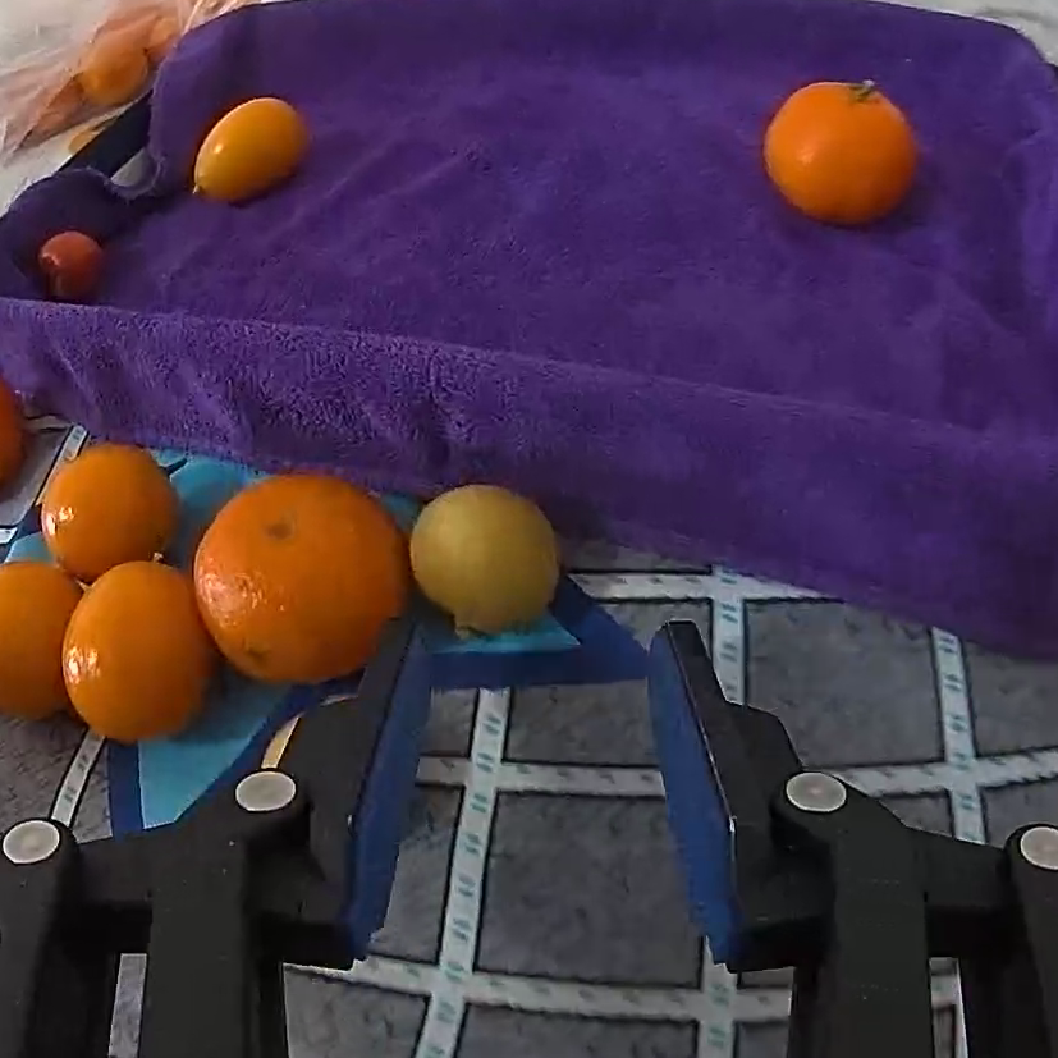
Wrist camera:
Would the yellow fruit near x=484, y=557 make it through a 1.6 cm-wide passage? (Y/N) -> N
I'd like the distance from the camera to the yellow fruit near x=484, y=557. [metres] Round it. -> The depth is 0.13 m.
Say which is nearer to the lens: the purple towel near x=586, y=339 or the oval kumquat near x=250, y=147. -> The purple towel, it seems.
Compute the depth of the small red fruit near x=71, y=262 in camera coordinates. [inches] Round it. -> That's 9 in.
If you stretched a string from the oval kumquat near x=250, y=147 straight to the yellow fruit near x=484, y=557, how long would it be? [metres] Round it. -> My estimate is 0.18 m.
